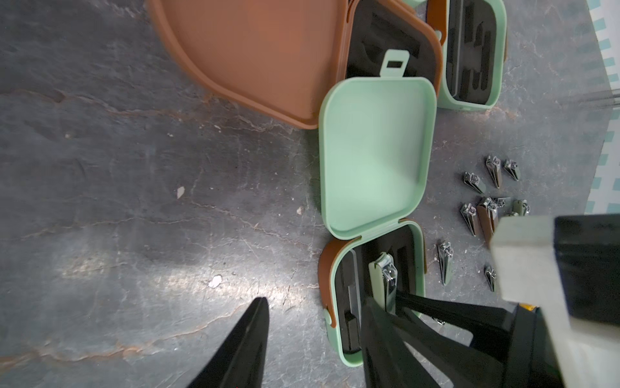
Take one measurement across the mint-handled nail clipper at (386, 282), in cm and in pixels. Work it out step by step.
Physical size ≈ 2.1 cm
Edges: (371, 285), (397, 281)
Size in pixels = √((397 - 371)² + (285 - 281)²) = 26 px
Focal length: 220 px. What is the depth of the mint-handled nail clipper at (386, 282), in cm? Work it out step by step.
Depth = focal length × physical size / size in pixels = 220 × 2.1 / 26 = 17.8 cm
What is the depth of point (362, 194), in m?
0.169
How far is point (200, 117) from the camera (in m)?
0.129
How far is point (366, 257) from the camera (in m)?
0.188
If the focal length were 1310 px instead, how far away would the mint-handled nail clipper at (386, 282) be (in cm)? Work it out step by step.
Depth = focal length × physical size / size in pixels = 1310 × 2.1 / 26 = 105.8 cm
